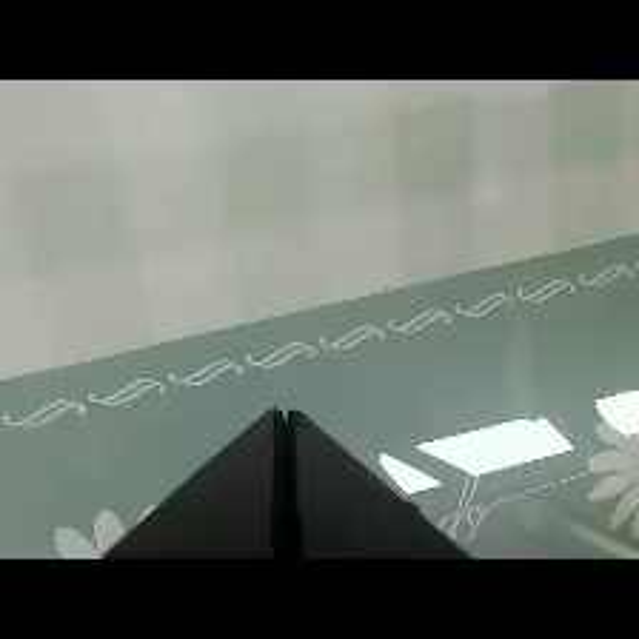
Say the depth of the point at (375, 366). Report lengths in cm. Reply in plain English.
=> The point at (375, 366) has a depth from the camera of 32.9 centimetres.
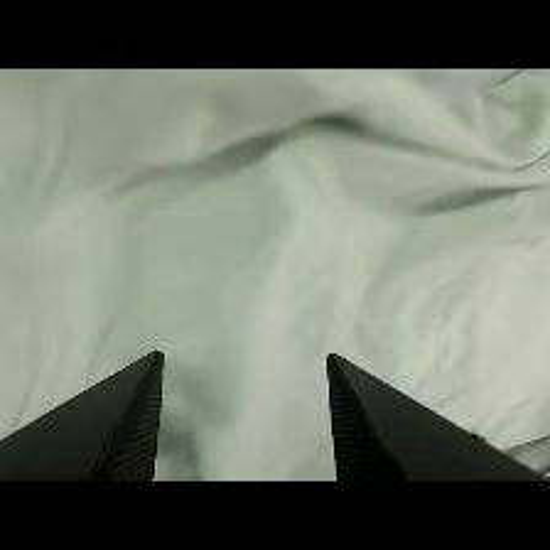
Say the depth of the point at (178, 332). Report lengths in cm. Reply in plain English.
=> The point at (178, 332) has a depth from the camera of 27.9 centimetres.
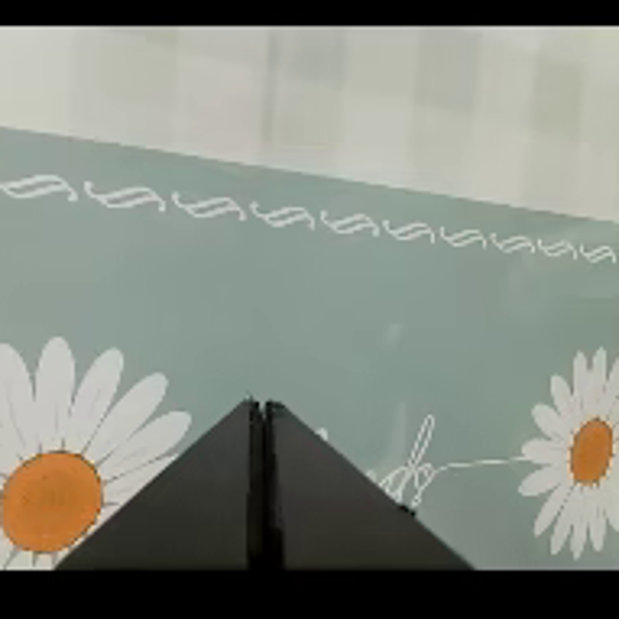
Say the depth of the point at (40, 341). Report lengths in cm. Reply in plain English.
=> The point at (40, 341) has a depth from the camera of 27.3 centimetres.
